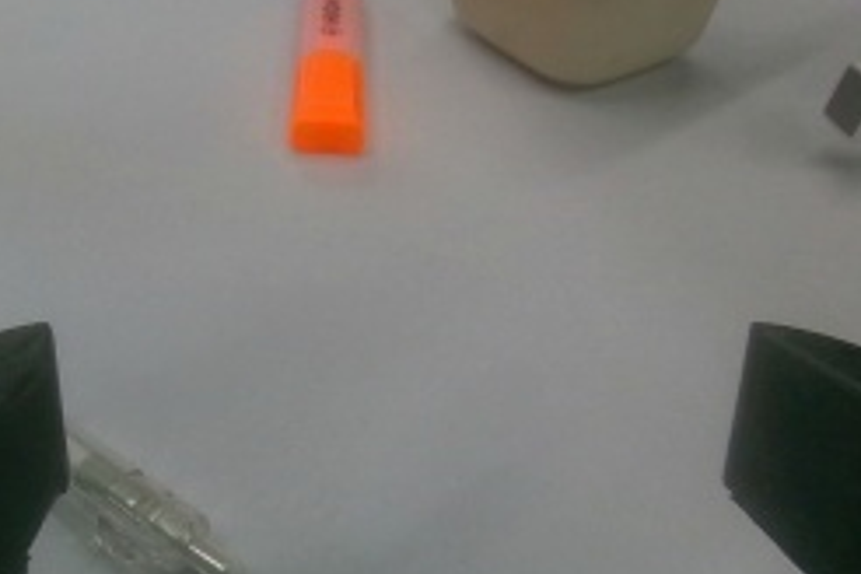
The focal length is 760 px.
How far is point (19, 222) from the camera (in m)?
0.212
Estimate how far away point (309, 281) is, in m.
0.203
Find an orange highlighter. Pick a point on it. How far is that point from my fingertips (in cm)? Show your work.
Where the fingertips would meet: at (388, 359), depth ~ 11.4 cm
Orange highlighter: at (330, 124), depth ~ 23.5 cm
Ahead = object depth - fingertip depth = 23.5 - 11.4 = 12.1 cm
Right of the fingertips ~ -0.7 cm
Down from the fingertips ~ -6.5 cm
Distance = sqrt(ahead**2 + right**2 + down**2) = sqrt(12.1**2 + (-0.7)**2 + (-6.5)**2) = 13.8 cm
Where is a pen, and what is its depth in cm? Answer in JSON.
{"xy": [148, 533], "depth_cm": 14.8}
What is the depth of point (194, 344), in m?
0.185
